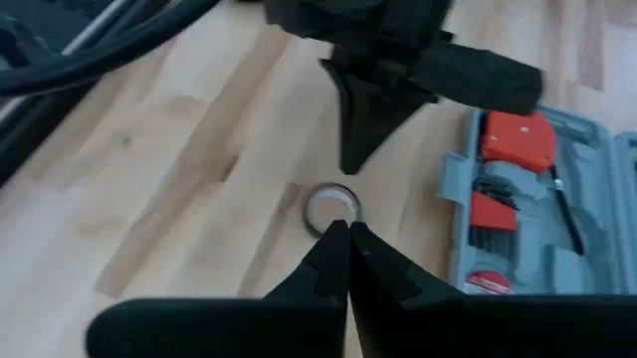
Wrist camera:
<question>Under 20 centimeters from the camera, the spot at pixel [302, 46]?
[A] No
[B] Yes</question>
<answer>A</answer>
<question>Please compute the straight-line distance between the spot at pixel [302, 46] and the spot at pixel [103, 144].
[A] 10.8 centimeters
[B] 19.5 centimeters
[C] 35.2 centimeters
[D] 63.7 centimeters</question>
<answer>B</answer>
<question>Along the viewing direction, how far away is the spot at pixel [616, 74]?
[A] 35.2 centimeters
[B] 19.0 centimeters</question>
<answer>A</answer>
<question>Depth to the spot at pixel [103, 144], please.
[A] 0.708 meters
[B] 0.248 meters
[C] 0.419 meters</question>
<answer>B</answer>
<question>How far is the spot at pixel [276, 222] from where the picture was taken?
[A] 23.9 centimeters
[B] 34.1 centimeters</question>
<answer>A</answer>
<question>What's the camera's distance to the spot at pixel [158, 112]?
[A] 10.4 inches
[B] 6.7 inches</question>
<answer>A</answer>
